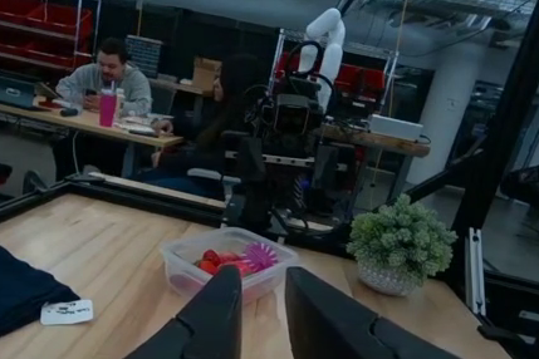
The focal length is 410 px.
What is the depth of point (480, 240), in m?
0.710
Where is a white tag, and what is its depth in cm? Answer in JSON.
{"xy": [70, 313], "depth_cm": 42.4}
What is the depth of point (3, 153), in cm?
361.8
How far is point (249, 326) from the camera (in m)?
0.471
